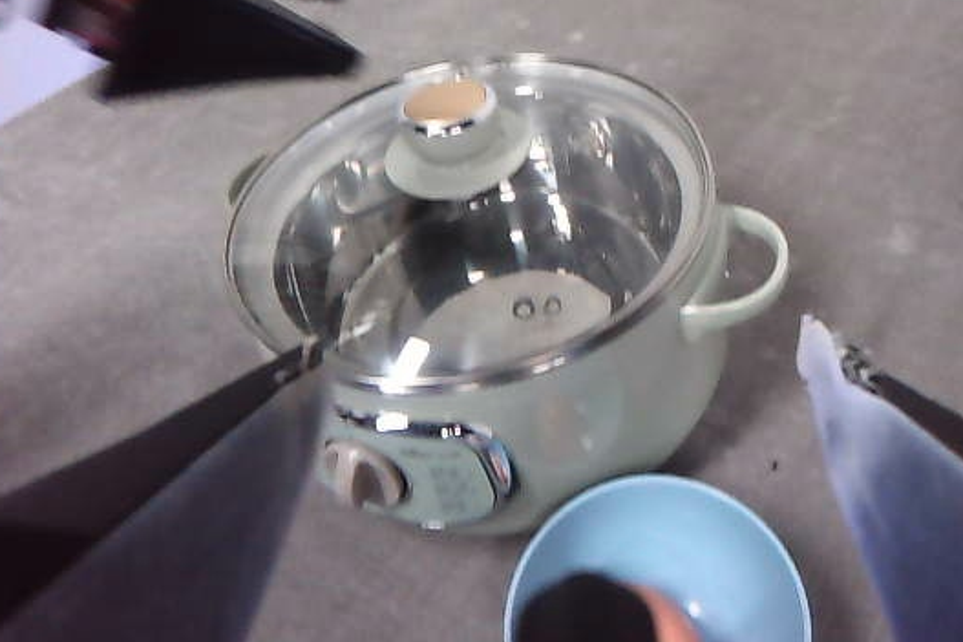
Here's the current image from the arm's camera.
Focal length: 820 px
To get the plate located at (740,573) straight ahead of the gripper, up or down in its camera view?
Down.

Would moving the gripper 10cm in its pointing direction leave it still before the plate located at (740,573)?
Yes.

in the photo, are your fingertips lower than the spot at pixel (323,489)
No.

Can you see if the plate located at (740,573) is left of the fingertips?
No.

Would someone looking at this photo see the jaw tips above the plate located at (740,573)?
Yes.

